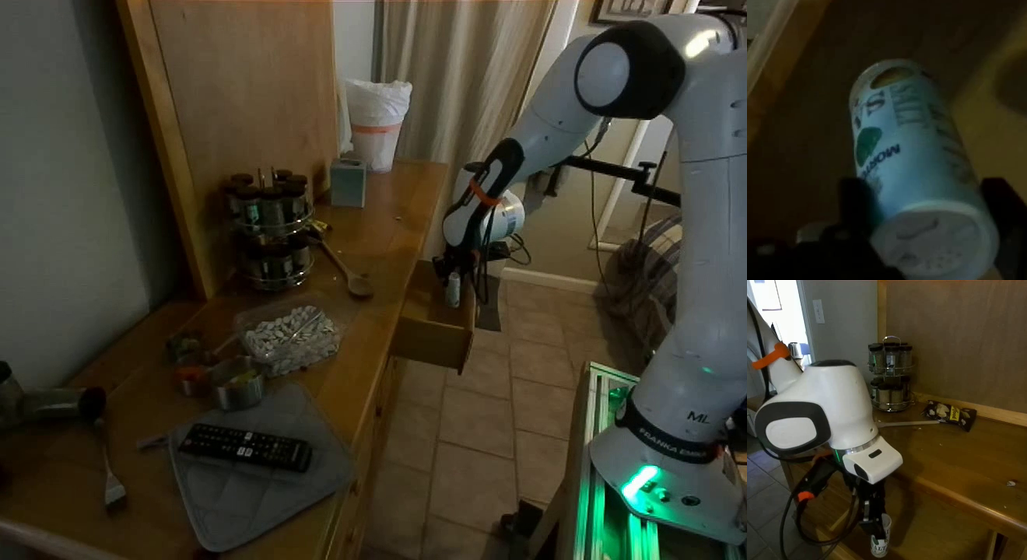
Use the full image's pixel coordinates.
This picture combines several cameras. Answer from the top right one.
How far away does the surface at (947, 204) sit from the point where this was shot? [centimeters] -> 13.8
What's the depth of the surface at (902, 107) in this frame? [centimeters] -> 17.9
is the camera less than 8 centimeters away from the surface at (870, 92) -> no
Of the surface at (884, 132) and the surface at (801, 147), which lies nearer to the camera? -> surface at (884, 132)
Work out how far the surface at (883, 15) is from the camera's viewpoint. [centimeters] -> 31.7
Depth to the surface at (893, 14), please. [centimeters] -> 31.6
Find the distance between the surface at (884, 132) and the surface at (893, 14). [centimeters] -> 16.5
